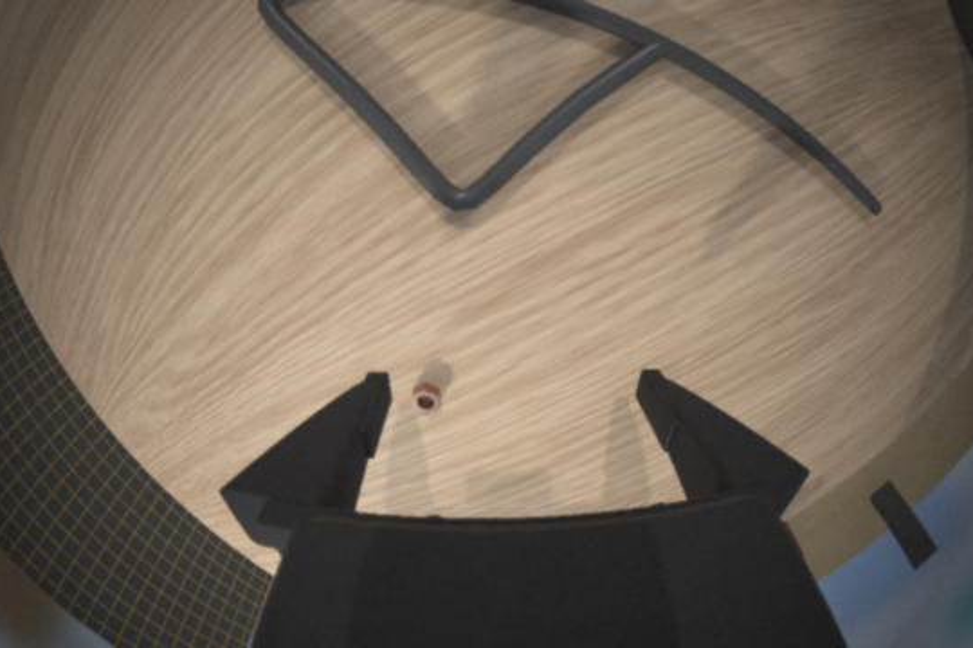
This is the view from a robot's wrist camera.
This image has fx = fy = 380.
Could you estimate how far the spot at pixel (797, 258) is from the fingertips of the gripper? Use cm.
12
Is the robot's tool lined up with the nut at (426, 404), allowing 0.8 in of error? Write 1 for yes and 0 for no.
0
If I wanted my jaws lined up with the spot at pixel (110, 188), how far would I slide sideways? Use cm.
left 16
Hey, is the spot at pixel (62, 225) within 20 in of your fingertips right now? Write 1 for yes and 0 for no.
1
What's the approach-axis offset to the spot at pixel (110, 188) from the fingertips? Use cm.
2
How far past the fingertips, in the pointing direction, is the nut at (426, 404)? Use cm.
2
